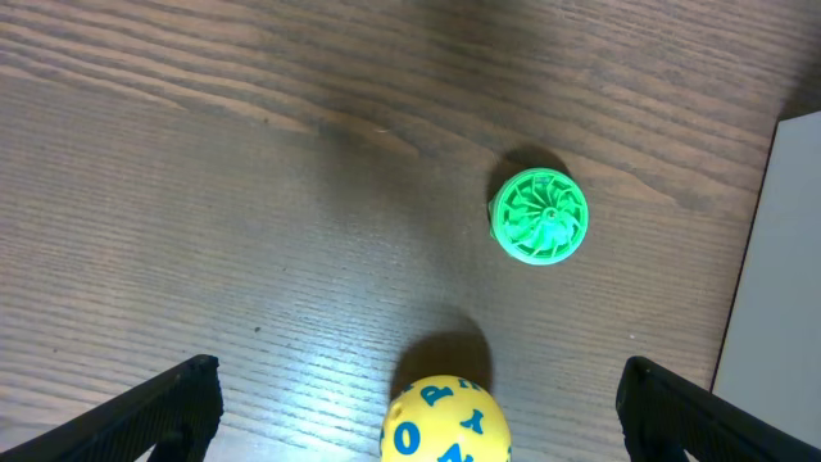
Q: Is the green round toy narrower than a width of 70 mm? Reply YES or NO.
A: YES
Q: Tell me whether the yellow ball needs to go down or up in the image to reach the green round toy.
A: up
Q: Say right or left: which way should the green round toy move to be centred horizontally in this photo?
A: left
